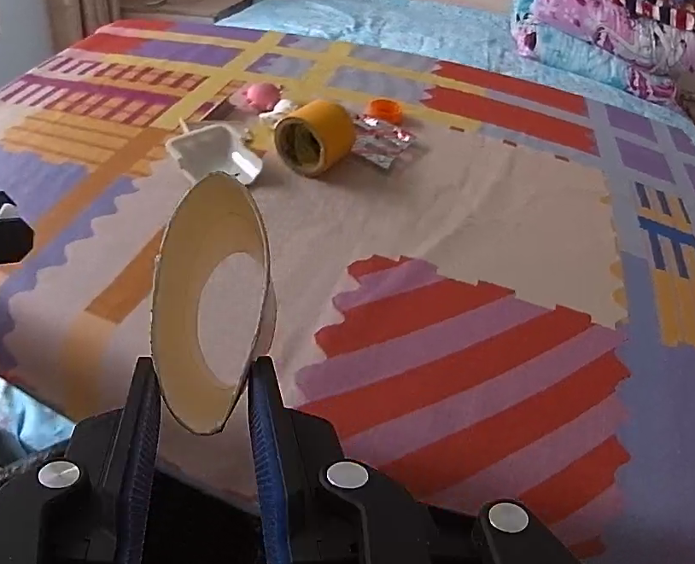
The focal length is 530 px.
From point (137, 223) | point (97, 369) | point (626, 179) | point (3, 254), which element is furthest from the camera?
point (626, 179)

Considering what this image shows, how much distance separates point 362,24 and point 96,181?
1416mm

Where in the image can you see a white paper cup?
[210, 305]

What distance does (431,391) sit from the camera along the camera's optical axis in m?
0.252

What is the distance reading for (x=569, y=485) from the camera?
0.722 ft

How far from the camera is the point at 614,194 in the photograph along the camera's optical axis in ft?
1.305

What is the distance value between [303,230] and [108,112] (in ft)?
0.779

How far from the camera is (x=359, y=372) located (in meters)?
0.255

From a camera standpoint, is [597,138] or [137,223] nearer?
[137,223]

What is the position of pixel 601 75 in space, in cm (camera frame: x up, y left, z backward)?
(59.7, -81.7, -139.8)

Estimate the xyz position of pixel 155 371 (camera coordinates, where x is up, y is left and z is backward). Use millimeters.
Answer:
(-21, 42, -111)

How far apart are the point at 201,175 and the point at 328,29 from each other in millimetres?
1293

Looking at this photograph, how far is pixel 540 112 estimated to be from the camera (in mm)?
487

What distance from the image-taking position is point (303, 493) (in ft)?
0.259

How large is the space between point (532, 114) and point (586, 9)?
1170 millimetres

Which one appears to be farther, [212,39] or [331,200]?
[212,39]

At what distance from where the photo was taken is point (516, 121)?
1.526 ft

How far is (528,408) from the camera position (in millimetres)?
249
